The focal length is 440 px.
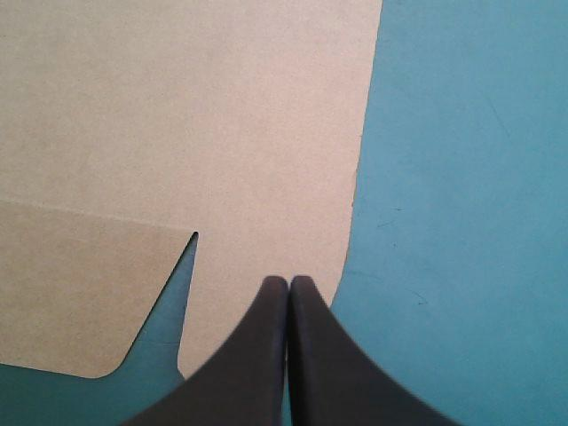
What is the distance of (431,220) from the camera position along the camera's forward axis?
0.992 ft

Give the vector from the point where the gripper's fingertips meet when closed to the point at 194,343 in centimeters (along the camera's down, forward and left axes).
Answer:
(6.1, 14.9, 5.6)

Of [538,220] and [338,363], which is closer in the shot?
[338,363]

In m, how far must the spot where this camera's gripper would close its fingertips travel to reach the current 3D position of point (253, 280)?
0.163

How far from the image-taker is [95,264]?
0.904ft

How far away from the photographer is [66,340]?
0.265m

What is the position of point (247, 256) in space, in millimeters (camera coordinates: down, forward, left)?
(42, 285, 23)

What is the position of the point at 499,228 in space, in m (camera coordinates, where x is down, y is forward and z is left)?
(0.025, 0.306, -0.150)

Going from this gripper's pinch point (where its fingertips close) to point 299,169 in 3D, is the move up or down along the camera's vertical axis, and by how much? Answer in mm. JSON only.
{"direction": "up", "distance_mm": 48}

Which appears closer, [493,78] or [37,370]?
[37,370]

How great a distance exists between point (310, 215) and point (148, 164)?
112 millimetres

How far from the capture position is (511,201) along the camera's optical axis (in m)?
0.310

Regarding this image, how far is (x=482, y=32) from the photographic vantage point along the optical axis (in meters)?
0.333

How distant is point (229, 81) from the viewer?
1.008 ft

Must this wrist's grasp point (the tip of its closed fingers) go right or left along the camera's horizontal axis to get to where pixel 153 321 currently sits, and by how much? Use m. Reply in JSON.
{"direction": "left", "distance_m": 0.081}

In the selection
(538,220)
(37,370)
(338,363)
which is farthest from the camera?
(538,220)

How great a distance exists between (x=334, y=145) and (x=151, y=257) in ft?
0.469

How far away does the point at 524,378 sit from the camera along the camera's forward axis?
0.288m

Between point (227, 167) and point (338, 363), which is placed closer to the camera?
point (338, 363)

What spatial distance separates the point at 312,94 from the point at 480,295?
0.178 m

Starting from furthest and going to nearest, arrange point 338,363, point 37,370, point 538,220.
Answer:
point 538,220, point 37,370, point 338,363

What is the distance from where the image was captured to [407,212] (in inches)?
11.88

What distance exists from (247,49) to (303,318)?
255mm

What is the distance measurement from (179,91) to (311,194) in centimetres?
11.5

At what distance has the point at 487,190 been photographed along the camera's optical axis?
31.0cm

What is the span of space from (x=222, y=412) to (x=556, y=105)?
35.3 cm

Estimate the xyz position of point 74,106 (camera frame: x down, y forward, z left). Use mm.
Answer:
(-57, 294, 139)
